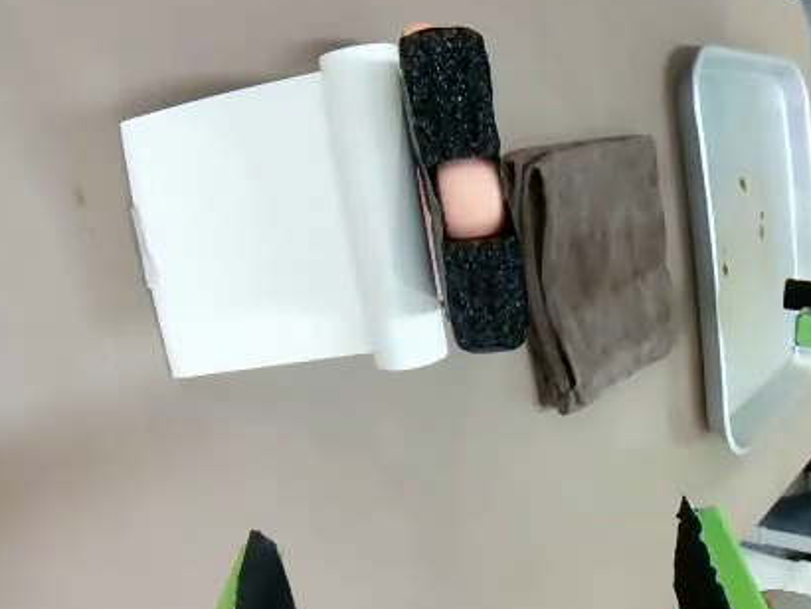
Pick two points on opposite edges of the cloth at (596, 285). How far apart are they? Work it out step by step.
Actual span ≈ 16.2 cm
Endpoints: (576, 143), (610, 384)
Span in pixels = √((610 - 576)² + (384 - 143)²) = 243 px
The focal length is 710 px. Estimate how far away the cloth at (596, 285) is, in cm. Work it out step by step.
Depth = focal length · actual span / span in pixels = 710 · 16.2 / 243 = 47.3 cm
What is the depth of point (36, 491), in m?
0.227
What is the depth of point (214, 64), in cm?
26.6
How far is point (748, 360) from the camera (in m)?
0.691
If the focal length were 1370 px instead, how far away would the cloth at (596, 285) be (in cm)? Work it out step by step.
Depth = focal length · actual span / span in pixels = 1370 · 16.2 / 243 = 91.3 cm
